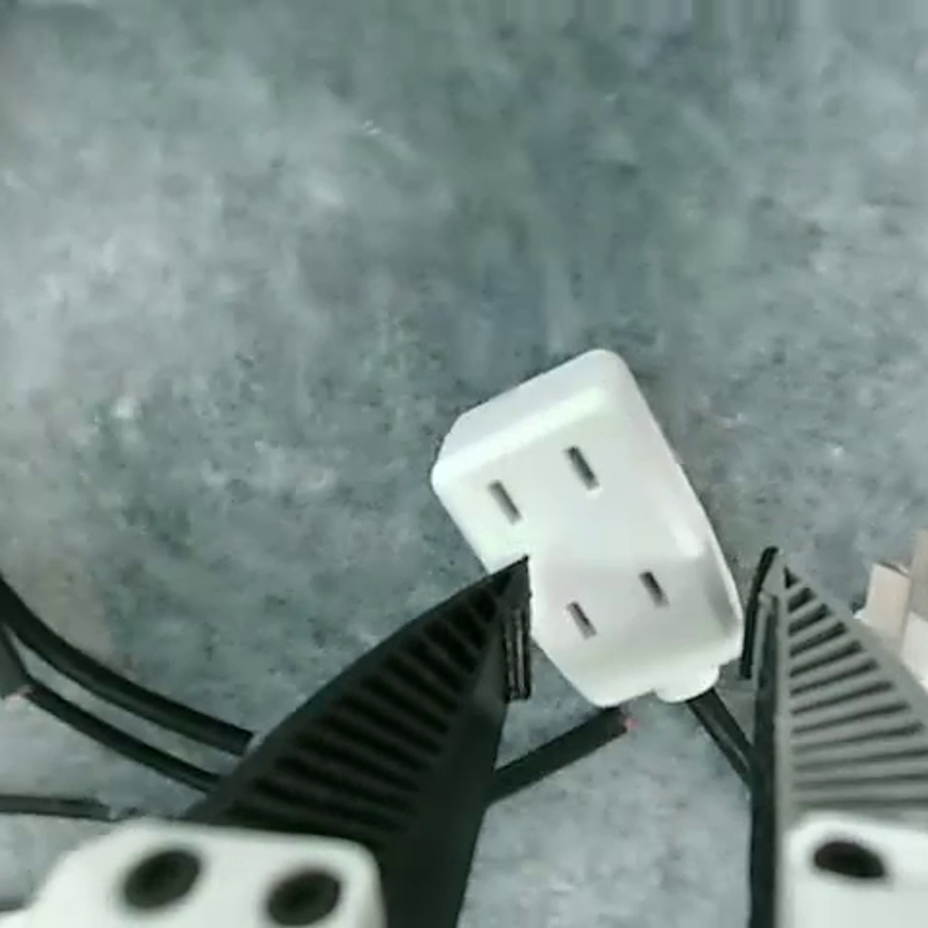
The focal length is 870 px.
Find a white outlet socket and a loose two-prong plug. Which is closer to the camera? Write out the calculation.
White outlet socket: pixel (575, 511), depth ≈ 12.0 cm
Loose two-prong plug: pixel (917, 609), depth ≈ 14.2 cm
Depths: 12.0 < 14.2
Answer: white outlet socket
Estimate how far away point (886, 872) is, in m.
0.07
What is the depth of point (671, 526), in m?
0.12
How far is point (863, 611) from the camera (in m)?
0.14
